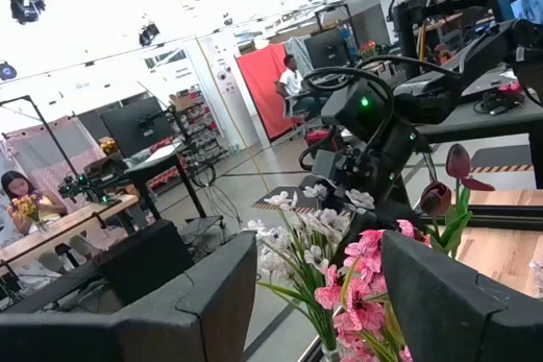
- Give the lateral move that would center the gripper on the white flower at x=362, y=199. Report lengths in inches. Answer in JSON. Count right as positive.
- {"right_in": 2.8}
- How far does the camera sit from the white flower at x=362, y=199 (inches)? Answer in JSON.
- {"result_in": 15.3}
